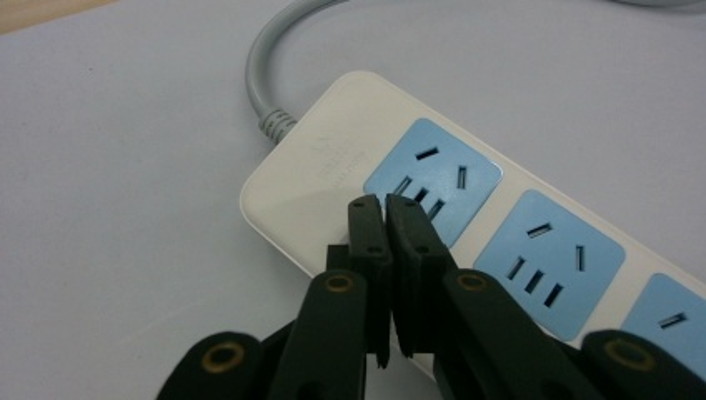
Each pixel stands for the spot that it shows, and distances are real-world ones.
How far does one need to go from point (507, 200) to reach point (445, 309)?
59mm

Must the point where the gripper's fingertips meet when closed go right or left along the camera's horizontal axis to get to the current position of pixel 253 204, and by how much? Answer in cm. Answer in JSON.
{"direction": "left", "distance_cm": 4.3}

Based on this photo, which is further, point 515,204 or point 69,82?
point 69,82

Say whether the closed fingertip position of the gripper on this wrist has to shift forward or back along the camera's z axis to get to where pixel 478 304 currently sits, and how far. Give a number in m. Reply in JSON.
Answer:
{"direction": "back", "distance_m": 0.050}

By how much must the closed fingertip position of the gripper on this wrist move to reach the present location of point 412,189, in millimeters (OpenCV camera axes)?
(9, -10, 4)

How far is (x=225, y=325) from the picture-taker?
138mm

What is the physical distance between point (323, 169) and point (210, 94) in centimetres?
8.3

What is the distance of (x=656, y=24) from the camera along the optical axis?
161mm

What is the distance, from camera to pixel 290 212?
11.8 centimetres

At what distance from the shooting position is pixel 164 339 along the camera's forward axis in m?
0.138

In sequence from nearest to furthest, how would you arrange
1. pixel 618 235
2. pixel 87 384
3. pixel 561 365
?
pixel 561 365
pixel 618 235
pixel 87 384

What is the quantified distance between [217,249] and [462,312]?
0.113 meters

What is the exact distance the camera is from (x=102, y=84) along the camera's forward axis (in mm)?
174

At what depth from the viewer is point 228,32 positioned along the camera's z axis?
0.177 metres

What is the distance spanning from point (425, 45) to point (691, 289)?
0.132 metres

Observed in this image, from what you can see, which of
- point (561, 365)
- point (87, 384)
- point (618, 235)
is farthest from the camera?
point (87, 384)

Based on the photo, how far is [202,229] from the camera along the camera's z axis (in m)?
0.150

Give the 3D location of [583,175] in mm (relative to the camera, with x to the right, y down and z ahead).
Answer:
(94, -10, 144)

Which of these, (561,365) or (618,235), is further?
(618,235)

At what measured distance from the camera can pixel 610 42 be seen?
0.526 ft

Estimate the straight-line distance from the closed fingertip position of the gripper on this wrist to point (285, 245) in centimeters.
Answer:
3.3

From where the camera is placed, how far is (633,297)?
103 mm

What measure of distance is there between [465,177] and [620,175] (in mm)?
76

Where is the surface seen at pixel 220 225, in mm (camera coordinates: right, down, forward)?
(-54, 11, 149)

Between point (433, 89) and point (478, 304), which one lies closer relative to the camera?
point (478, 304)

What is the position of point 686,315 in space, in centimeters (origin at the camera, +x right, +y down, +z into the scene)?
(9.4, 3.3, 10.1)
